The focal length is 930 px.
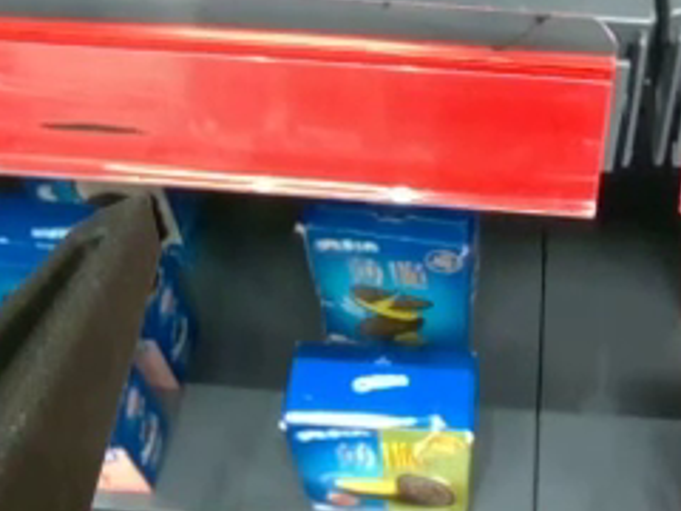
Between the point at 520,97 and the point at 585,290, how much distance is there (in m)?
0.451

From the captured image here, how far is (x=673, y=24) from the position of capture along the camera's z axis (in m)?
0.201

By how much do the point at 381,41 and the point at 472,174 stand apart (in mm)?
39

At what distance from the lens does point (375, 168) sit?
9.06 inches

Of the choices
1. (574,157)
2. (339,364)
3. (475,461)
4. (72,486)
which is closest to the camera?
(72,486)

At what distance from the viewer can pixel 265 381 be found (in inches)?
24.66

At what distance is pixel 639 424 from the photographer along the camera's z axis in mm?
582

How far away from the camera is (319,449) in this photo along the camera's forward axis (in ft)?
1.656

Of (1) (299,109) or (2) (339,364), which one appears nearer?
(1) (299,109)

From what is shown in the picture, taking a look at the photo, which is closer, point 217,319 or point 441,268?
point 441,268

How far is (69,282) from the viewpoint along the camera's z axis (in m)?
0.108

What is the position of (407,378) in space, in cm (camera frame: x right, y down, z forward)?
(3.7, 6.5, 49.1)

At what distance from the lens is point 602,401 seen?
0.594m

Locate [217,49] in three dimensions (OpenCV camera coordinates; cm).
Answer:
(-2.8, -4.8, 21.9)

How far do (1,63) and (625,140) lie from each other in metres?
0.150

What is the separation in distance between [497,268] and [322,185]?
0.436 m

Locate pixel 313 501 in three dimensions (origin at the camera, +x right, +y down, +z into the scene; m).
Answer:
(-0.014, 0.147, 0.560)

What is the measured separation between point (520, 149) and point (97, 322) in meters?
0.136

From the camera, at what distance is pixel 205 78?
22.4cm

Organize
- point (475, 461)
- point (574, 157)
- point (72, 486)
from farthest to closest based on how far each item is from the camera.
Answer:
point (475, 461) → point (574, 157) → point (72, 486)

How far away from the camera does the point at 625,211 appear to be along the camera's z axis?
2.173ft

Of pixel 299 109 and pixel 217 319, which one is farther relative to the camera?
pixel 217 319

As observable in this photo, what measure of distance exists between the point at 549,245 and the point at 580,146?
45.6 cm
